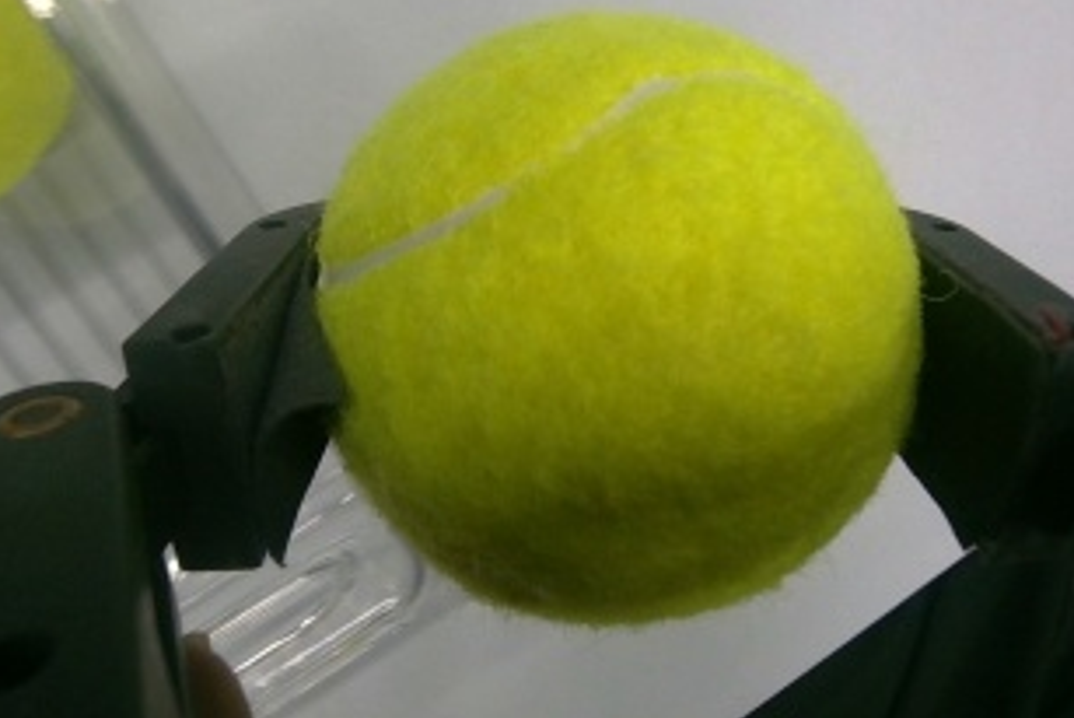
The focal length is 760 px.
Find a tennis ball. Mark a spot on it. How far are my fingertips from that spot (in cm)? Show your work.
Where the fingertips would meet: at (597, 268), depth ≈ 10.8 cm
Tennis ball: at (617, 292), depth ≈ 5.6 cm
Ahead = object depth − fingertip depth = 5.6 − 10.8 = -5.2 cm
Right of the fingertips ≈ -0.1 cm
Down from the fingertips ≈ 0.4 cm
Total distance = √(ahead² + right² + down²) = √((-5.2)² + (-0.1)² + 0.4²) = 5.2 cm
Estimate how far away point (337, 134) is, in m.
0.189
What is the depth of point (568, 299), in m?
0.056
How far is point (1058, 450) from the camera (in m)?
0.064
